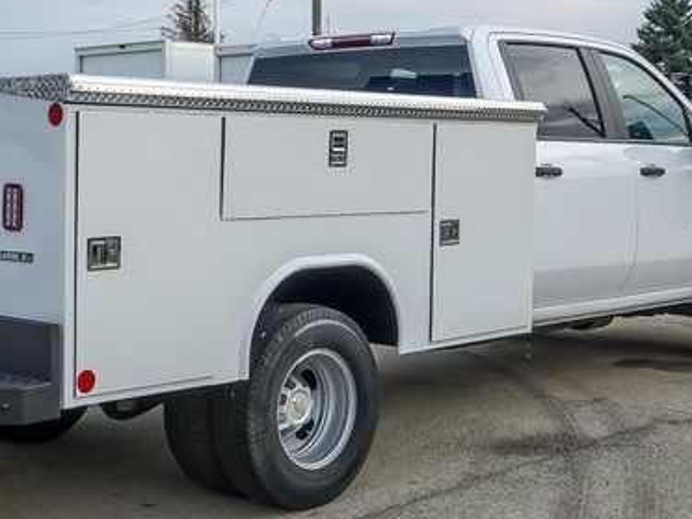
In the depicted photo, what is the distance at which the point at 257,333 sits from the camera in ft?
17.3

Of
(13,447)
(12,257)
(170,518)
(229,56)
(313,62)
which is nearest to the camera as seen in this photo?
(12,257)

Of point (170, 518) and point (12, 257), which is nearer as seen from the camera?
point (12, 257)

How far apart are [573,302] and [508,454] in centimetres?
120

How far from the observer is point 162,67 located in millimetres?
18762

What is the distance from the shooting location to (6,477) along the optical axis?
609 cm

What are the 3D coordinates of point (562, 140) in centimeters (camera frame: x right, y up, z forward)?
(117, 65, 720)

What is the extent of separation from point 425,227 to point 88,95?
2.06m

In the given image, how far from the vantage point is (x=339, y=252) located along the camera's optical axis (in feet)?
18.2

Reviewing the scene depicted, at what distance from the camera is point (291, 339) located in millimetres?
5293

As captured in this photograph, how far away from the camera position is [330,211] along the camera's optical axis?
5.47 meters

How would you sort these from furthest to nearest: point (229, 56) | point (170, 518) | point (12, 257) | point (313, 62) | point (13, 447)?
point (229, 56), point (313, 62), point (13, 447), point (170, 518), point (12, 257)

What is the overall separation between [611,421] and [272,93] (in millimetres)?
3311

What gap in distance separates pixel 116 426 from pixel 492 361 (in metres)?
3.16

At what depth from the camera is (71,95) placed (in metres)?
4.37

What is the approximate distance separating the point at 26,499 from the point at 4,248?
1.60 metres

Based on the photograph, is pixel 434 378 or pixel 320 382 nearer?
pixel 320 382

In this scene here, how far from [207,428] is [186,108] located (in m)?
1.37

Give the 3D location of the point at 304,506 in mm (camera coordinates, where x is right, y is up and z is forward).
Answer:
(-177, -1042, 5516)

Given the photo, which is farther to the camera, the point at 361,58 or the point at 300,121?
the point at 361,58

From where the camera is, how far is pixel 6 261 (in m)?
4.62

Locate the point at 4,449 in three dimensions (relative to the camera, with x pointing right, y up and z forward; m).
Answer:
(-1.75, -0.97, 6.60)

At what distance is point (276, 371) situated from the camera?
17.2 ft
